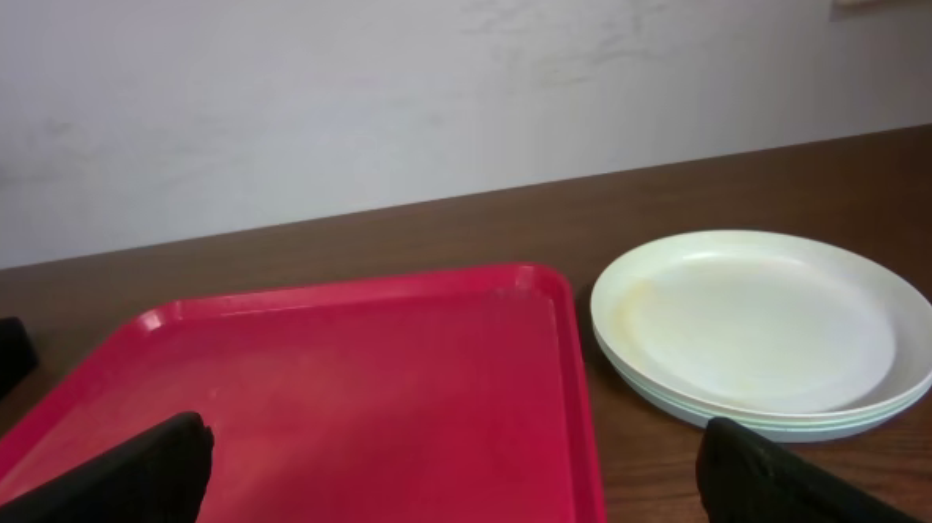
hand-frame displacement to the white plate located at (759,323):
20.0 cm right, then 10.9 cm down, then 21.3 cm forward
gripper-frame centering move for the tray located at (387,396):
4.4 cm left, then 16.0 cm down
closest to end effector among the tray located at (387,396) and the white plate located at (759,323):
The tray
